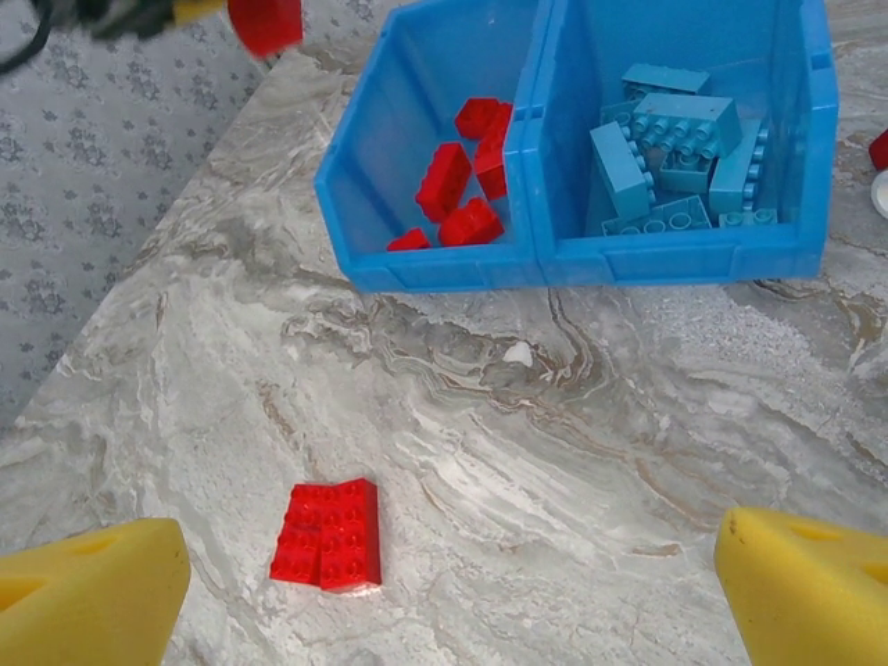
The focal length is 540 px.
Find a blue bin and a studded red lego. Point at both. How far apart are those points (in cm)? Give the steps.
Blue bin: at (766, 52), depth ≈ 40.7 cm
Studded red lego: at (441, 188), depth ≈ 44.4 cm
Offset across the image ≈ 26.4 cm
Depth offset = 44.4 - 40.7 = 3.7 cm
Total distance = √(offset across the image² + depth offset²) = √(26.4² + 3.7²) = 26.7 cm
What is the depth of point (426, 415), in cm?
37.9
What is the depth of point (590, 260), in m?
0.33
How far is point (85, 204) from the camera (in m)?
0.65
